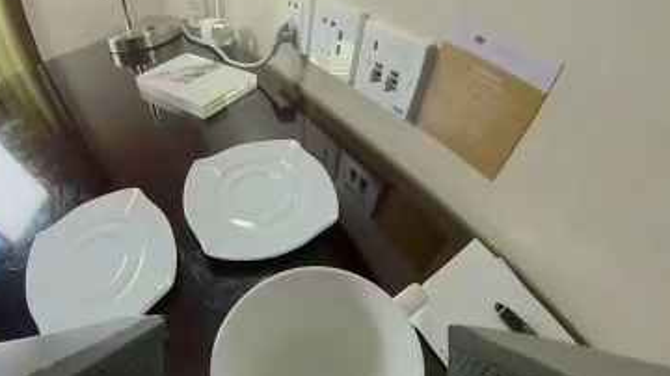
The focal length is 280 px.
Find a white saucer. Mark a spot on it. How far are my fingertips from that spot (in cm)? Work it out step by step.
Where the fingertips would meet: pixel (291, 314), depth ≈ 10.7 cm
White saucer: pixel (259, 200), depth ≈ 25.9 cm
Forward = object depth - fingertip depth = 25.9 - 10.7 = 15.2 cm
Right of the fingertips ≈ -3.9 cm
Down from the fingertips ≈ -3.6 cm
Straight-line distance = √(forward² + right² + down²) = √(15.2² + (-3.9)² + (-3.6)²) = 16.1 cm
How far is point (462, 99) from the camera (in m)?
0.23
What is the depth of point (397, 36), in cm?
25.7
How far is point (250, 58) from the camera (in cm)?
51.0
